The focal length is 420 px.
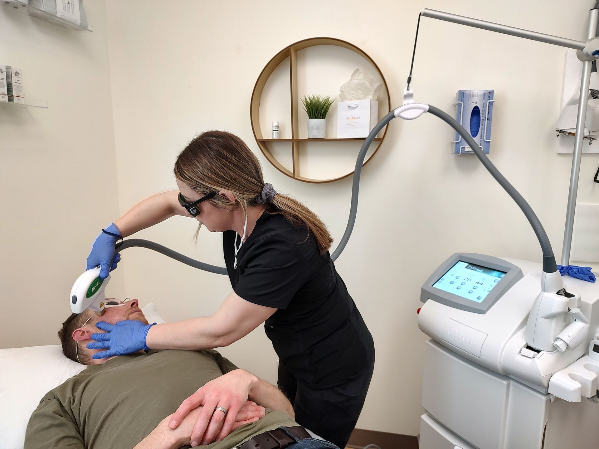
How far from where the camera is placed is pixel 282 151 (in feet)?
6.35

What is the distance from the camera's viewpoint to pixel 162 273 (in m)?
2.20

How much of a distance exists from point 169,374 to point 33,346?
0.77 metres

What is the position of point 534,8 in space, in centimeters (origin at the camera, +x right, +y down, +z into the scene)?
(90, -82, 159)

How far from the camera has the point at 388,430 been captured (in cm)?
201

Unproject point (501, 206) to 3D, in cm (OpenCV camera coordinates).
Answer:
(83, -8, 172)

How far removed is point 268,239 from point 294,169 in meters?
0.86

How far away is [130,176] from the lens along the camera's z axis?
2.14 meters

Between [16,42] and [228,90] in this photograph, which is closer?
[16,42]

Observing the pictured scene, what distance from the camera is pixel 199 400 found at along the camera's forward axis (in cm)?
95

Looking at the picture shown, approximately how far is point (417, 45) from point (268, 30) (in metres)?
0.66

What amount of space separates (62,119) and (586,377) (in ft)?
6.86

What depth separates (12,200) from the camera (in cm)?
159

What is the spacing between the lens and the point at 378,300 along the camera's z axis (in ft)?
6.35

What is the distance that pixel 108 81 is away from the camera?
2.08 meters

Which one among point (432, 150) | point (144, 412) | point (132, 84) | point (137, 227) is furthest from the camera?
point (132, 84)

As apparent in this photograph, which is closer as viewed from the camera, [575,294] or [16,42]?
[575,294]

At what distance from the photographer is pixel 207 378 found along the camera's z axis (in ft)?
3.80

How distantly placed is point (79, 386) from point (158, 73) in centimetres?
148

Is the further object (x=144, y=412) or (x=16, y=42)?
(x=16, y=42)

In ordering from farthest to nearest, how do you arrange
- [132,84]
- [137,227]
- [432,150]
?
[132,84], [432,150], [137,227]

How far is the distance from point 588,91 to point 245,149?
118 centimetres

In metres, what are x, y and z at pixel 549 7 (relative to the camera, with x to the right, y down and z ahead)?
(0.94, -0.82, 1.57)
